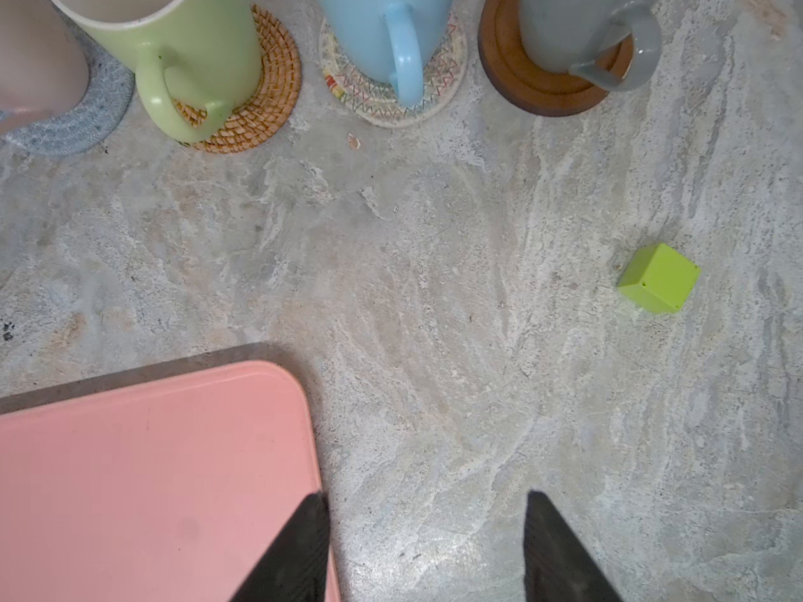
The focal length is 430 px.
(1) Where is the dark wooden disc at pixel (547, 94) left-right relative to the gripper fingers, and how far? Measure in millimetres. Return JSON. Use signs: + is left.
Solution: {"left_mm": -86}
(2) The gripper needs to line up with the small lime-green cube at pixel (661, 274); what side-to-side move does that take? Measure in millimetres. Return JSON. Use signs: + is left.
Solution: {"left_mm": -148}
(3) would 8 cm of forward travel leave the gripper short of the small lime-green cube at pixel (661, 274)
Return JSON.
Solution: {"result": true}
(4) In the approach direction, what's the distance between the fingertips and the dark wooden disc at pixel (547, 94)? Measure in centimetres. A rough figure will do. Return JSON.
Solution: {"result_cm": 26}
